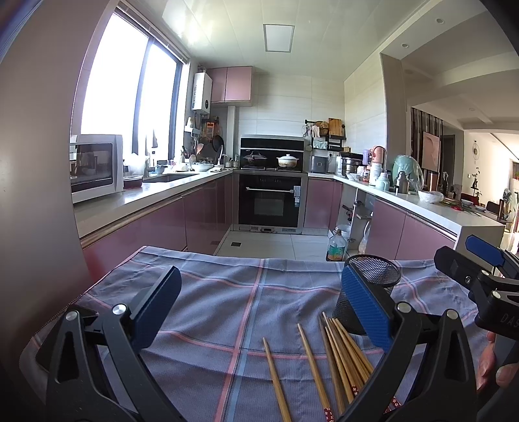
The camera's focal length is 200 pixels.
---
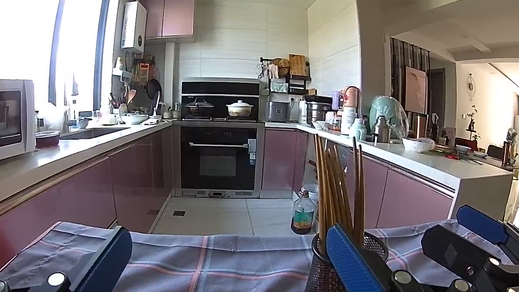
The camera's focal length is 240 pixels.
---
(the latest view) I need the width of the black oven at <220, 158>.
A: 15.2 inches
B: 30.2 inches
B
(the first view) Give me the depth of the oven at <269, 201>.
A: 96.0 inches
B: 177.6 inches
A
